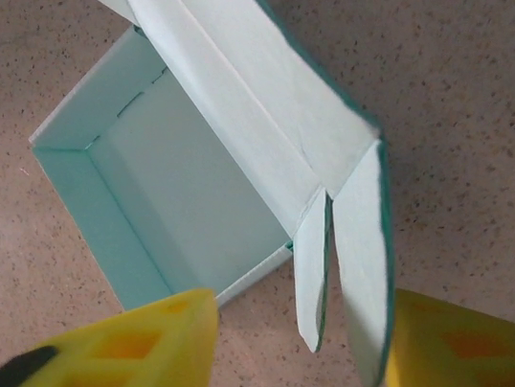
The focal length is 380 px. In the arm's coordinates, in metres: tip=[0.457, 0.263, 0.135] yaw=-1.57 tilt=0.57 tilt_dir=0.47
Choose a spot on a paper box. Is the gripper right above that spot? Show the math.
Paper box: pixel (203, 157)
Where the gripper would land: (354, 237)
Gap right in the picture: about -0.095 m
Gap up in the picture: about 0.047 m
Picture right, in the arm's axes = (cos(yaw), sin(yaw)) = (cos(-1.57), sin(-1.57)) = (0.001, -1.000)
Picture up, in the arm's axes = (-sin(yaw), cos(yaw)) = (1.000, 0.001)
Move = gap right * picture right + gap up * picture up = -0.095 * (0.001, -1.000) + 0.047 * (1.000, 0.001) = (0.047, 0.095) m
Target = tip + move = (0.457, 0.263) + (0.047, 0.095) = (0.504, 0.358) m
Distance to move = sqrt(0.047^2 + 0.095^2) = 0.106 m
Lined up (within 0.02 m)? 0.106 >= 0.02, so no
